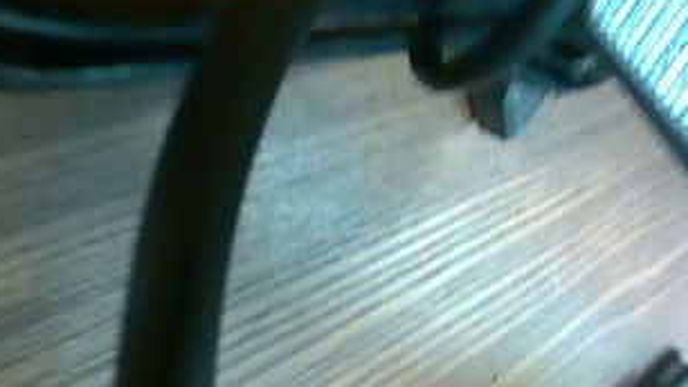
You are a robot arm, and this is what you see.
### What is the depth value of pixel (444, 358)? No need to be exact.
around 0.24 metres

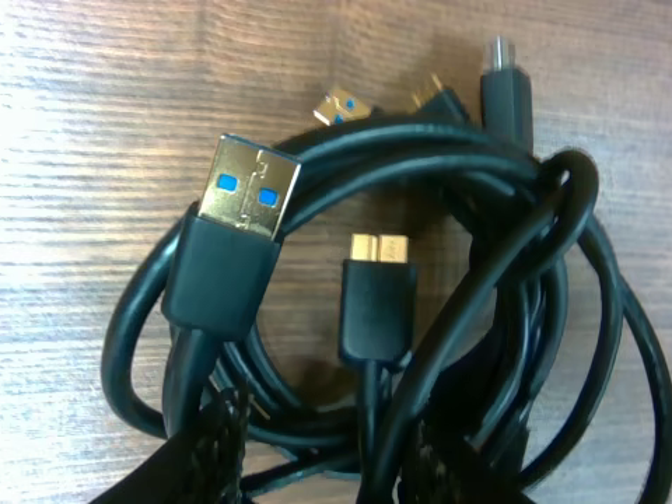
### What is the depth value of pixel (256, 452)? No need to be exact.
around 0.15 metres

